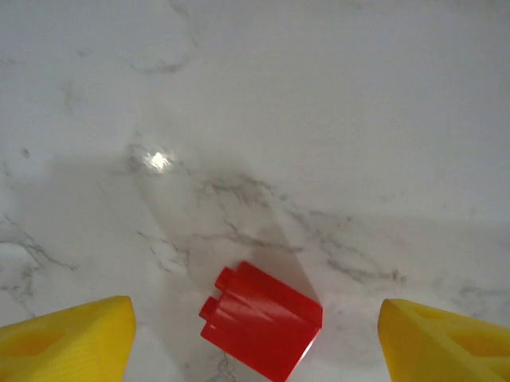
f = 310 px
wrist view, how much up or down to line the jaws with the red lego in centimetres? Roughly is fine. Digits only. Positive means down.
+2
